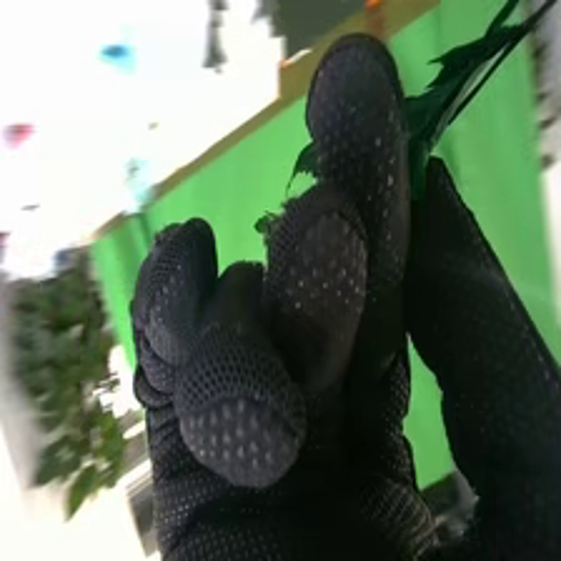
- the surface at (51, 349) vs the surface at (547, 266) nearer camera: The surface at (547, 266).
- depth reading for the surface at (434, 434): 1.4 m.
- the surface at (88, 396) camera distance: 2.6 m.
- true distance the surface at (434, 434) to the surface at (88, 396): 2.8 m.
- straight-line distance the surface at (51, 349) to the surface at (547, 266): 3.3 m.
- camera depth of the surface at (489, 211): 1.2 m.
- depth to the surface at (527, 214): 1.3 m.
